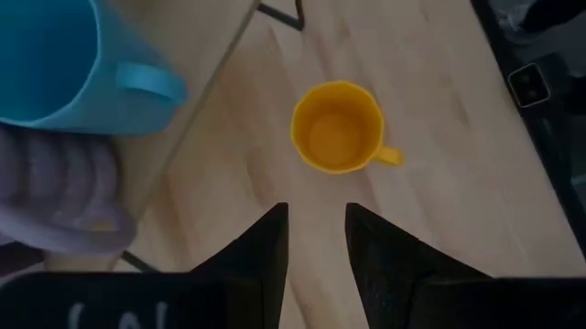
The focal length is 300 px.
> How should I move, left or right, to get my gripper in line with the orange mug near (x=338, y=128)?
right
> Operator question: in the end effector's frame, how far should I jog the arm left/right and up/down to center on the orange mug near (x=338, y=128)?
right 4.3 centimeters and down 2.6 centimeters
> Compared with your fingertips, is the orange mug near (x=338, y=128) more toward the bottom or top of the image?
top
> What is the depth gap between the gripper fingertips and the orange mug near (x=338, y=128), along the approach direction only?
27.1 centimeters
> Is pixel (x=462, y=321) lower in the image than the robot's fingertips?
yes
